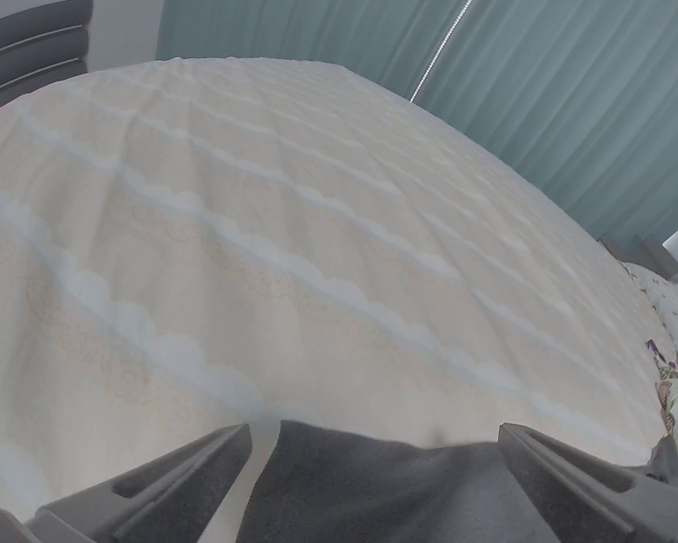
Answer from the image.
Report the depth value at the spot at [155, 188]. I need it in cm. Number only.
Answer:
16.2
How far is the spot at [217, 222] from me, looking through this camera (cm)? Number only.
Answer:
15.9
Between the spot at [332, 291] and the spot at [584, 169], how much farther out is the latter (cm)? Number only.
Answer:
85.8
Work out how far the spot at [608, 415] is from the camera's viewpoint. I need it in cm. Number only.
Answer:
16.8
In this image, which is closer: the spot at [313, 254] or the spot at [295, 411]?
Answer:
spot at [295, 411]
